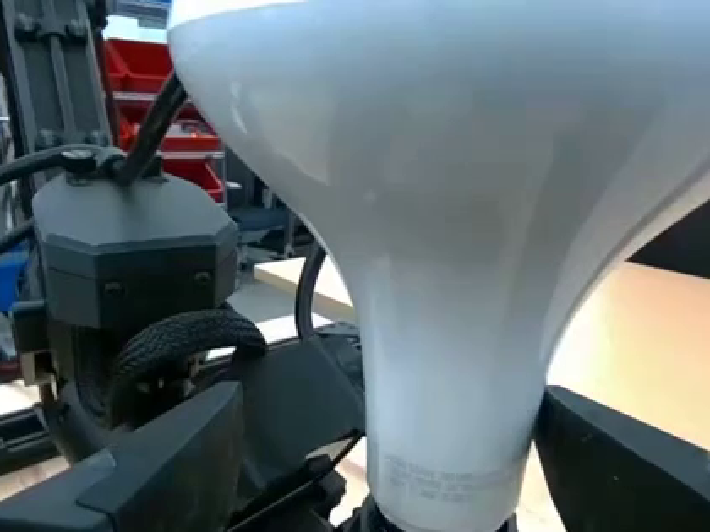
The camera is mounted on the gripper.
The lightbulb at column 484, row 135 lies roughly 6.2 centimetres from the fingertips.
